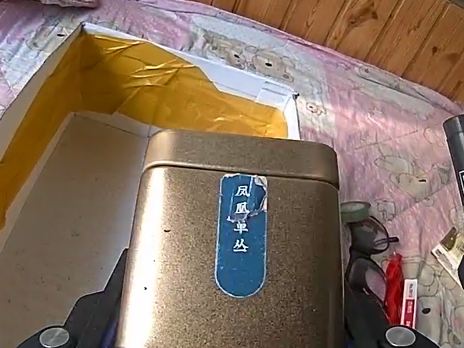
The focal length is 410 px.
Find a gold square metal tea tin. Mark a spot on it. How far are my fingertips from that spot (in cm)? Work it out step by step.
Where the fingertips would meet: pixel (225, 259), depth ≈ 13.1 cm
Gold square metal tea tin: pixel (237, 254), depth ≈ 7.9 cm
Forward = object depth - fingertip depth = 7.9 - 13.1 = -5.2 cm
Right of the fingertips ≈ 0.2 cm
Down from the fingertips ≈ -1.5 cm
Distance = sqrt(forward^2 + right^2 + down^2) = sqrt((-5.2)^2 + 0.2^2 + (-1.5)^2) = 5.4 cm
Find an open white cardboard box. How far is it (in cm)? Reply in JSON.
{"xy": [27, 234], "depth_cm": 32.7}
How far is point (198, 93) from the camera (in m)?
0.410
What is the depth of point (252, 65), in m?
0.646
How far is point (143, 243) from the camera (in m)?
0.081
